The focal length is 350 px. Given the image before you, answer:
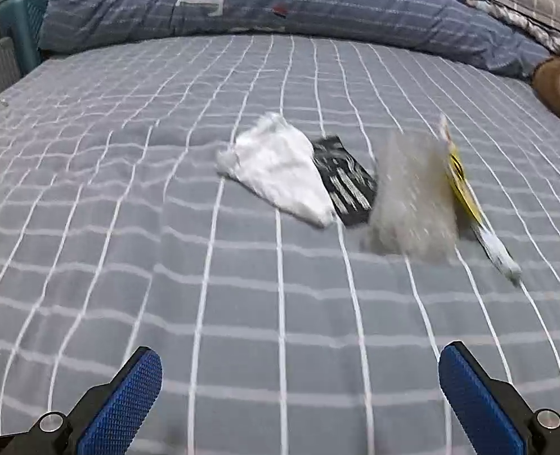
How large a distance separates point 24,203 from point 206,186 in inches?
7.61

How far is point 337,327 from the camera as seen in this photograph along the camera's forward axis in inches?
7.94

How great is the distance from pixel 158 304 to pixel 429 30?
909 millimetres

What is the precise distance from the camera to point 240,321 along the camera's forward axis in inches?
7.92

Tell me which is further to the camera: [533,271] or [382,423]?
[533,271]

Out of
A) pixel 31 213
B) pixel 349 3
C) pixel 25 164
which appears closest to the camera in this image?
pixel 31 213

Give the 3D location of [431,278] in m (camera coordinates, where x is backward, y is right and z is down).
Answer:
(-0.235, 0.111, 0.036)

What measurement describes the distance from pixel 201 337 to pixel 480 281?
8.06 inches

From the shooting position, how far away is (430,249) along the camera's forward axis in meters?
0.251

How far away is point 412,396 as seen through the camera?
16.9 cm

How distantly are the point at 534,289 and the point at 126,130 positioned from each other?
451 mm

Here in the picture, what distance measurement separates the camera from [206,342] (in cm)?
19.0

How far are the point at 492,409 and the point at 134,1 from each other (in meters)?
1.012

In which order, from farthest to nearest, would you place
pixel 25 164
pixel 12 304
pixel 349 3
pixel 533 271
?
pixel 349 3, pixel 25 164, pixel 533 271, pixel 12 304

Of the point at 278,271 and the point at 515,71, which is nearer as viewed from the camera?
the point at 278,271

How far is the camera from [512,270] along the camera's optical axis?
0.754ft

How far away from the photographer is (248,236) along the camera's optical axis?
255mm

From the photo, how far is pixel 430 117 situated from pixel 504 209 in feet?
0.694

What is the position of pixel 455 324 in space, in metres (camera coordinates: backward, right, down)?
(-0.203, 0.117, 0.063)

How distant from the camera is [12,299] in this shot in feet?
0.662

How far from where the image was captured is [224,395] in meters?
0.168

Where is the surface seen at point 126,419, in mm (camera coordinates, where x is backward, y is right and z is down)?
(-81, -45, 54)

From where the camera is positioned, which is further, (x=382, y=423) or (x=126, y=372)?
(x=382, y=423)
